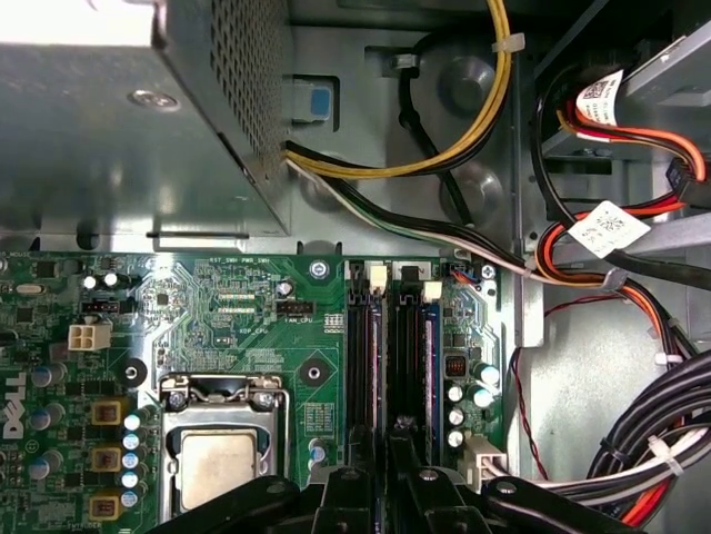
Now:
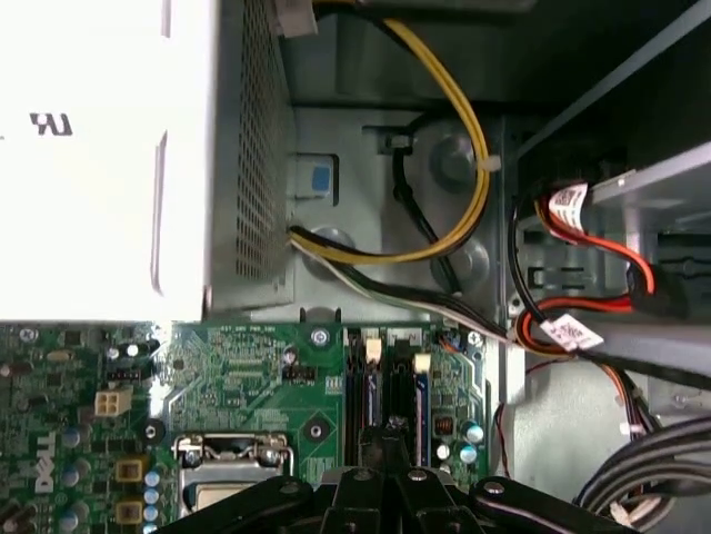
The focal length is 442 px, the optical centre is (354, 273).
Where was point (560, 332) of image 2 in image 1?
[594, 231]
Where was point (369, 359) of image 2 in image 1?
[373, 289]
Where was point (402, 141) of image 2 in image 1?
[408, 61]
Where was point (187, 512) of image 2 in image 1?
[170, 461]
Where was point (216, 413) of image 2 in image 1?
[203, 353]
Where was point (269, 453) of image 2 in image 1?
[262, 396]
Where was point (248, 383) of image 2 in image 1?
[239, 320]
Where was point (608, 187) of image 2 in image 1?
[648, 69]
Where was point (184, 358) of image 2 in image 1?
[169, 292]
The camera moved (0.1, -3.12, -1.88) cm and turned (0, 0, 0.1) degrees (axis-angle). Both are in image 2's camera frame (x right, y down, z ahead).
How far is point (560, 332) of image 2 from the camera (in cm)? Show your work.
Match in image 1: (594, 231)
Lens distortion: small
Without the rotation = (594, 231) rotated by (0, 0, -0.1) degrees = (594, 231)
Shift in y = 231 − 332 = -101 px
Pixels from centre = 231 − 273 = -42 px
Depth = (focal length × move down − pixels from centre × move ahead) ÷ shift = (442 × (-3.12) − (-42) × (-1.88)) ÷ (-101) = (-1379.04 − 78.96) ÷ (-101) = -1458 ÷ (-101) = 14.4 cm
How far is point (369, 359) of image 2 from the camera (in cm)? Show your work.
Match in image 1: (373, 289)
Lens distortion: small
Without the rotation = (373, 289) rotated by (0, 0, -0.1) degrees = (373, 289)
Shift in y = 289 − 359 = -70 px
Pixels from centre = 289 − 273 = 16 px
Depth = (focal length × move down − pixels from centre × move ahead) ÷ shift = (442 × (-3.12) − 16 × (-1.88)) ÷ (-70) = (-1379.04 − (-30.08)) ÷ (-70) = -1348.96 ÷ (-70) = 19.3 cm
